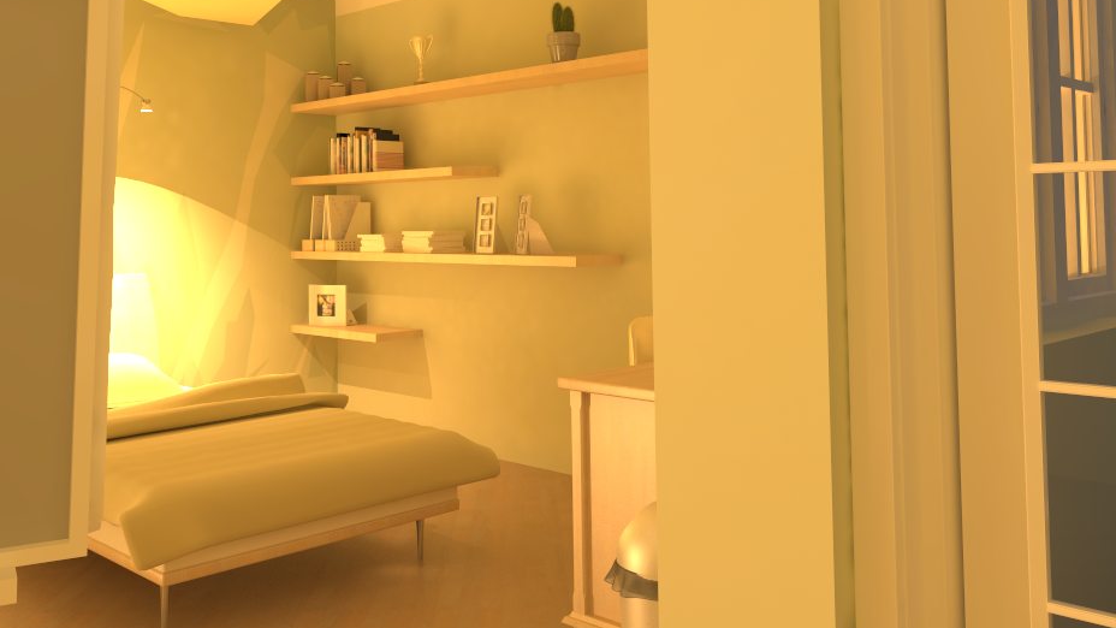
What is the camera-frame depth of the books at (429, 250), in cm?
518.4
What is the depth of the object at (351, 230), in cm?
568.8
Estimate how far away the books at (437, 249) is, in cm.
518.5
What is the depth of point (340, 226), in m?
5.682
